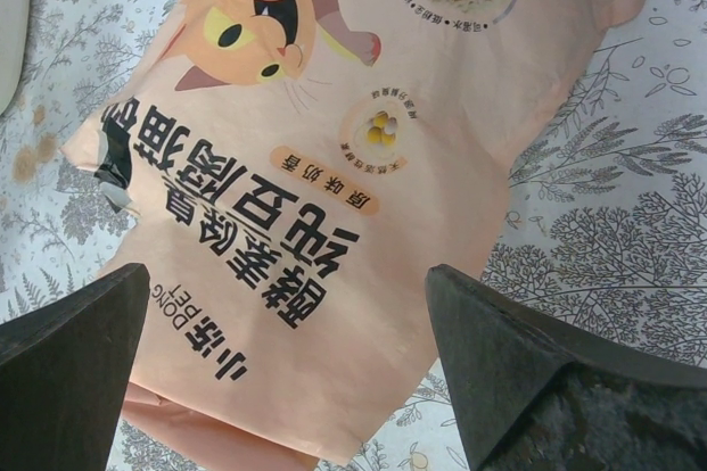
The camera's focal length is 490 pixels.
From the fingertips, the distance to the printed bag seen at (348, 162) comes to 8.0 cm.
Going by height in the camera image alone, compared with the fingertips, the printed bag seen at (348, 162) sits higher.
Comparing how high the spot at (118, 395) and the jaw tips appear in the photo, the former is lower.
